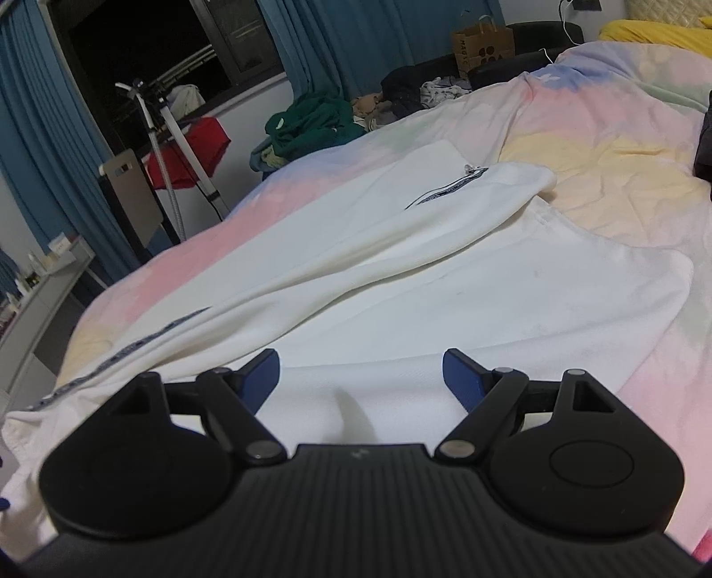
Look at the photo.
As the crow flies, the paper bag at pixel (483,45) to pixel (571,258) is 1500 mm.
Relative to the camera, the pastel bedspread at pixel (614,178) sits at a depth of 331 mm.
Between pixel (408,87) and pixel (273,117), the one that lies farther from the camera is pixel (273,117).
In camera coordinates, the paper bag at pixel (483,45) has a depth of 1223 mm.
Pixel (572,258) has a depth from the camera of 276 mm.
